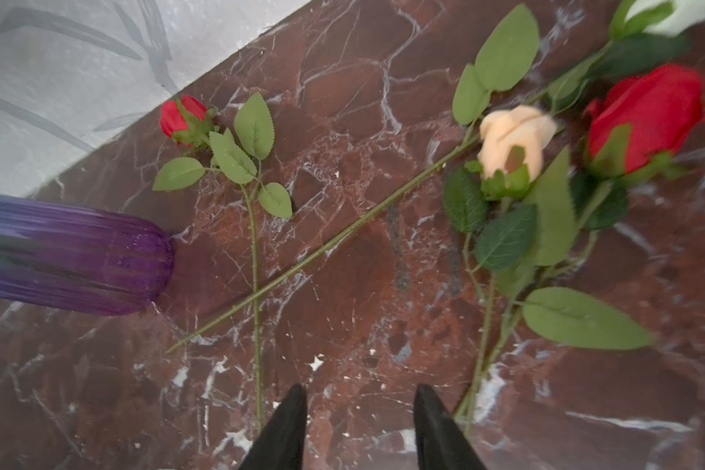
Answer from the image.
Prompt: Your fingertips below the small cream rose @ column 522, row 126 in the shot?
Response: yes

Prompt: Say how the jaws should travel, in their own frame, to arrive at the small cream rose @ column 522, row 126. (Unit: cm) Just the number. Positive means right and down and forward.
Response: [11.3, -6.7, 13.5]

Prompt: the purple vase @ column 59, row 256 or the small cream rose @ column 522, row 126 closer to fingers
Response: small cream rose

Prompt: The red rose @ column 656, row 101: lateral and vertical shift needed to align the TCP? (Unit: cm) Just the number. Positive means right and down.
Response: [17.2, -8.2]

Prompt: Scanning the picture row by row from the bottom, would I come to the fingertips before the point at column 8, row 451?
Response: no

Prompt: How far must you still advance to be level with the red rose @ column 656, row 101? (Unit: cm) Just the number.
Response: 11.0

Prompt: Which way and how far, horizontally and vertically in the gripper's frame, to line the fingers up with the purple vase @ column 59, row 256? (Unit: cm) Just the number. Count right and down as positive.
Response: [-25.5, 3.3]

